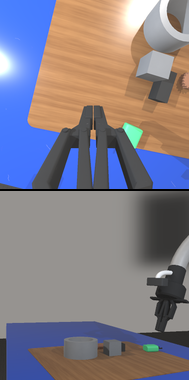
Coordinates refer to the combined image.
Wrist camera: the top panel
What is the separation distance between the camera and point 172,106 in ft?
0.73

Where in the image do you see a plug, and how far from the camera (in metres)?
(133, 133), 0.194 metres

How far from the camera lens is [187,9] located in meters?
0.20

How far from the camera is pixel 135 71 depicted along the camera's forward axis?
21.4 cm

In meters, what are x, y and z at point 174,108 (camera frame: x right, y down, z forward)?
(0.179, 0.031, 0.222)

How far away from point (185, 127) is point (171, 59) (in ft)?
0.53

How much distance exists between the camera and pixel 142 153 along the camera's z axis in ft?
0.72

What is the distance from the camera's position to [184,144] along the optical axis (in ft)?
0.74

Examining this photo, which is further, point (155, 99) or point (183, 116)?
point (183, 116)

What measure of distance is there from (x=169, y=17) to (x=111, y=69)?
0.17 m

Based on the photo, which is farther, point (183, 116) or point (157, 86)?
point (183, 116)

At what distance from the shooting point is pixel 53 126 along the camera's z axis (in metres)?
0.20

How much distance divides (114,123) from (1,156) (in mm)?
236

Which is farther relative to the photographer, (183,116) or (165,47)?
(183,116)

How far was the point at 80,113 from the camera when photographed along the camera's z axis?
0.21m

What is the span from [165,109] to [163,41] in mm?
140

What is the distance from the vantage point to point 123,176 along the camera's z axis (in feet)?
0.71

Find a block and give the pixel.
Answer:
[162, 89]

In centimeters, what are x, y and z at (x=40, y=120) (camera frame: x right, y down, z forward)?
(-10.8, 5.3, 20.0)

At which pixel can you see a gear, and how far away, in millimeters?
(184, 80), 211 millimeters
